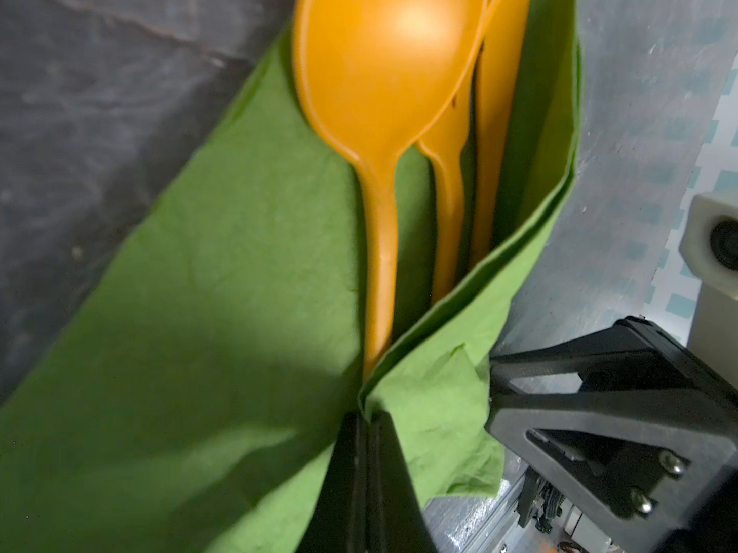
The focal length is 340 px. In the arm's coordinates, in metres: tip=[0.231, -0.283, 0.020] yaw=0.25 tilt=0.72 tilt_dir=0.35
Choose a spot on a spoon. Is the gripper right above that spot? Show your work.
Spoon: at (388, 3)
Where the gripper would land: (339, 411)
Gap right in the picture ≈ 0.003 m
Gap up in the picture ≈ 0.095 m
Picture right, in the arm's axes = (cos(yaw), sin(yaw)) = (cos(0.25), sin(0.25)) = (0.969, 0.247)
Picture up, in the arm's axes = (-sin(yaw), cos(yaw)) = (-0.247, 0.969)
Move = gap right · picture right + gap up · picture up = 0.003 · (0.969, 0.247) + 0.095 · (-0.247, 0.969) = (-0.021, 0.093) m
Goal = tip + move = (0.231, -0.283) + (-0.021, 0.093) = (0.210, -0.190) m
Length of the move = √((-0.021)² + 0.093²) = 0.095 m
Lined up (within 0.02 m)? 0.095 ≥ 0.02, so no
